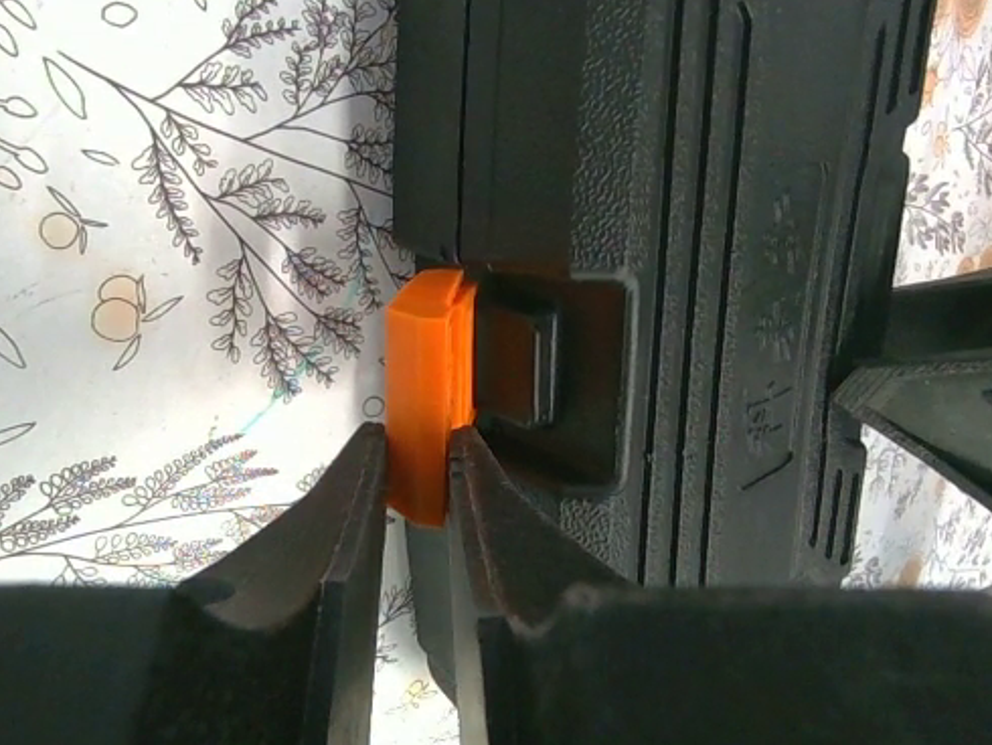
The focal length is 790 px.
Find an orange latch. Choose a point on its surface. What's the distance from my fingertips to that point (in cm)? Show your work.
Where the fingertips would meet: at (414, 439), depth ~ 14.9 cm
Orange latch: at (432, 314), depth ~ 13.2 cm
Ahead = object depth - fingertip depth = 13.2 - 14.9 = -1.7 cm
Right of the fingertips ~ 0.3 cm
Down from the fingertips ~ -2.3 cm
Distance = sqrt(ahead**2 + right**2 + down**2) = sqrt((-1.7)**2 + 0.3**2 + (-2.3)**2) = 2.9 cm
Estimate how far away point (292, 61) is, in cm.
16.7
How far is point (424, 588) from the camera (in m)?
0.206
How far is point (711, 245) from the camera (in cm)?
16.3
